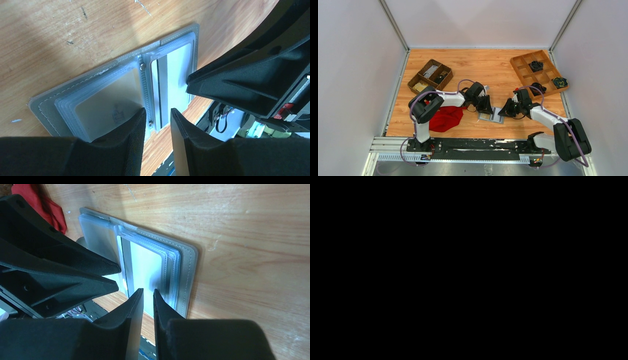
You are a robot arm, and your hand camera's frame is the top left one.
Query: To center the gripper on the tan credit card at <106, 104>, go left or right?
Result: My answer: left.
